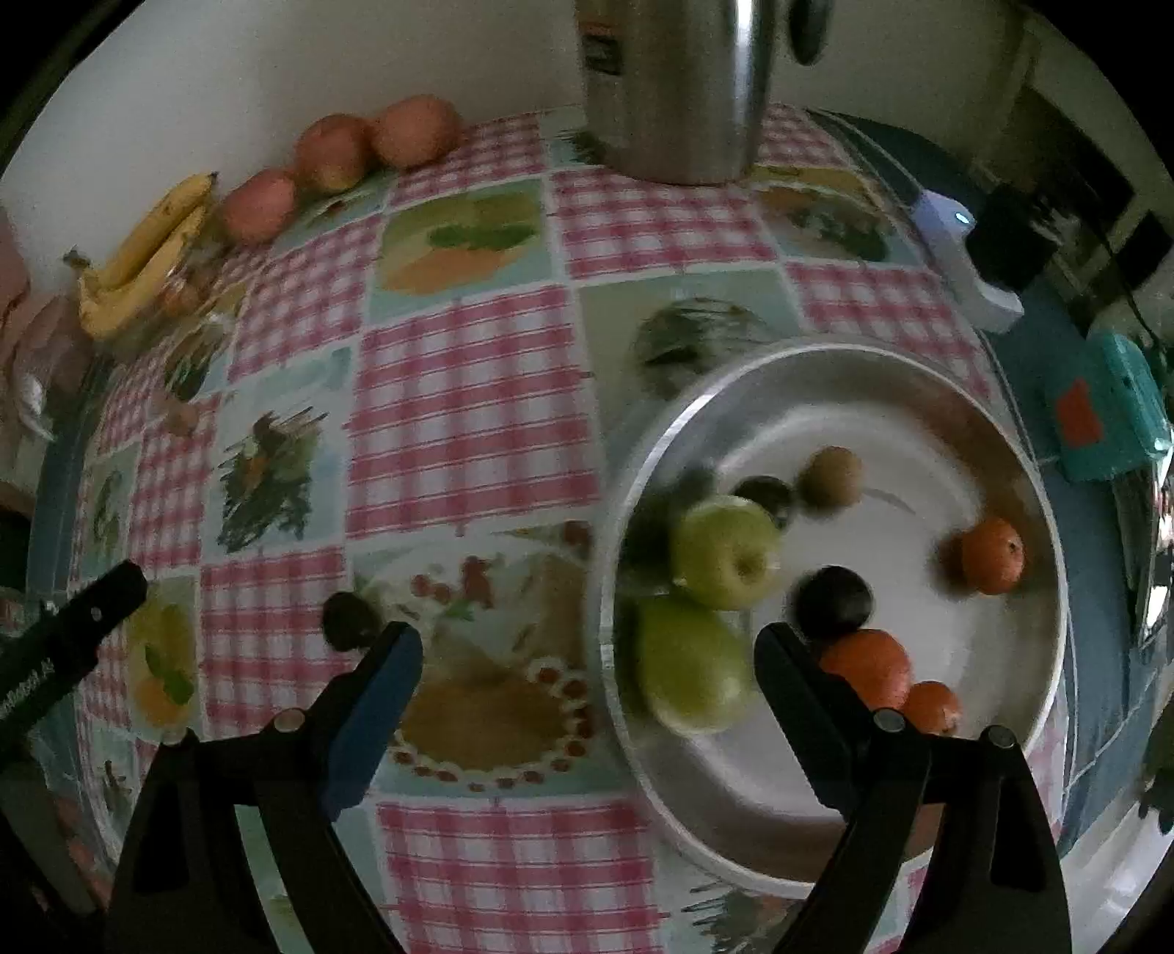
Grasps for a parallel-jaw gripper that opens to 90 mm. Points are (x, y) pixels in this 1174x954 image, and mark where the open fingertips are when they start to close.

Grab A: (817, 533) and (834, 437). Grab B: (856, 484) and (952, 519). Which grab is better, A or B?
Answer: A

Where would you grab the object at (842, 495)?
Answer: [[795, 440], [859, 530]]

